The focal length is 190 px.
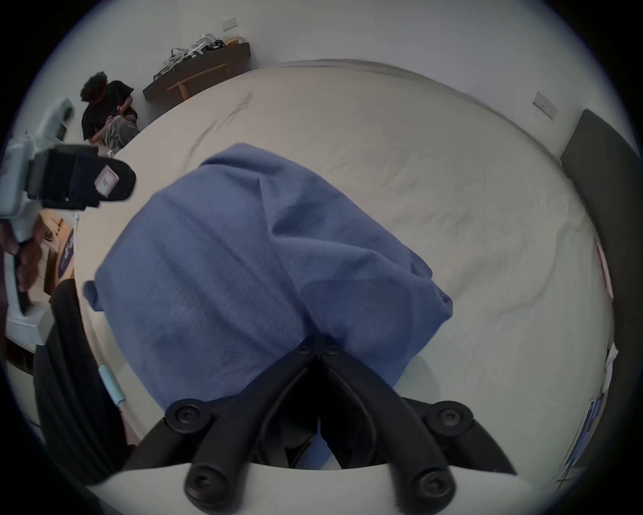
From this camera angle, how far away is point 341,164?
0.631 ft

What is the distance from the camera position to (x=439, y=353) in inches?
4.28

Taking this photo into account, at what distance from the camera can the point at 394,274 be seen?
106 mm

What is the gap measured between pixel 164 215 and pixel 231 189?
0.256 feet

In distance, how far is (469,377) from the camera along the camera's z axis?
0.096 m

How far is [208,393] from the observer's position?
0.329 feet

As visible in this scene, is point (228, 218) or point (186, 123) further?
point (186, 123)

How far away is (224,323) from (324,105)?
38.3 centimetres

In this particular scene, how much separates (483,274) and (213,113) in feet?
1.912

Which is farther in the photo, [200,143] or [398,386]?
[200,143]

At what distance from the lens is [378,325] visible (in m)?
0.102

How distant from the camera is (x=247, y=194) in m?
0.145

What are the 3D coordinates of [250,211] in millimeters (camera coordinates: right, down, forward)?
(-55, -36, 139)

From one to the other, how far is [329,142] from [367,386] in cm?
25.1

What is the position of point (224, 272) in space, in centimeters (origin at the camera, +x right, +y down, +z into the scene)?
(-6.9, 1.0, 12.5)

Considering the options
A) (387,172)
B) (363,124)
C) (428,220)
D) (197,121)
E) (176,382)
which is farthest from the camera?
(197,121)

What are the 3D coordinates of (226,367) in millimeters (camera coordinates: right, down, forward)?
(-67, 77, 108)

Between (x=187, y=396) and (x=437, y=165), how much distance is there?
354 millimetres

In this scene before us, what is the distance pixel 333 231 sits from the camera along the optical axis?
0.426ft

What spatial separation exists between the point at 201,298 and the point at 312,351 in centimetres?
9.0

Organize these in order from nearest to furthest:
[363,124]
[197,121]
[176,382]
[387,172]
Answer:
[176,382], [387,172], [363,124], [197,121]

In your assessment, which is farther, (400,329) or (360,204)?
(360,204)

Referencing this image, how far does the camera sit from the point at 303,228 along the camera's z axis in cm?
13.1
